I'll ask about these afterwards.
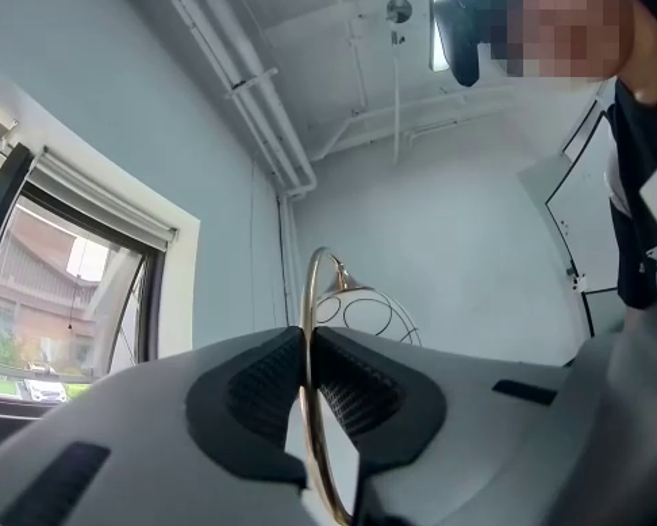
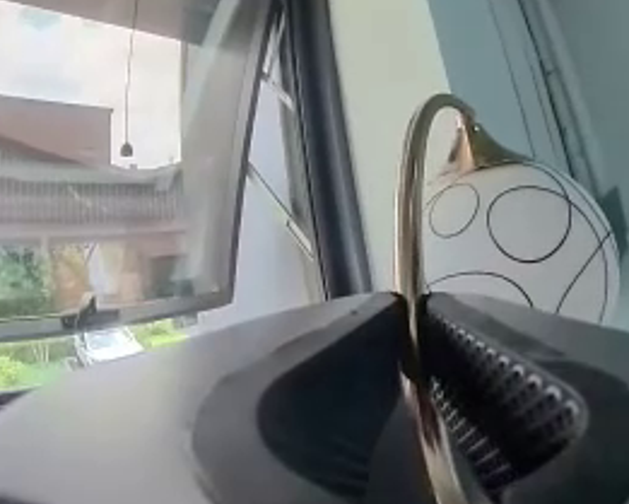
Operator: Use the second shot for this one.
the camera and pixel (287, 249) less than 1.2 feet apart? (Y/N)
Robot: N.
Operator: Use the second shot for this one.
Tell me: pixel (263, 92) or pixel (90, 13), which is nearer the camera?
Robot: Pixel (90, 13).
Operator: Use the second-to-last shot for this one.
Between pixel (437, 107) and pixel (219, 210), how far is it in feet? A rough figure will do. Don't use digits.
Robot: Nine feet.
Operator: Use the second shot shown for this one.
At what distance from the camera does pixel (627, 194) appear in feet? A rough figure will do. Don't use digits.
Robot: Four feet.
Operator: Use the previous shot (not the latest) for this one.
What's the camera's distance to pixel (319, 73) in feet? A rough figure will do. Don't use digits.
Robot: Five feet.
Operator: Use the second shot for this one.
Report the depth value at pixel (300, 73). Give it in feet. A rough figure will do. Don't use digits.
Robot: Two feet.
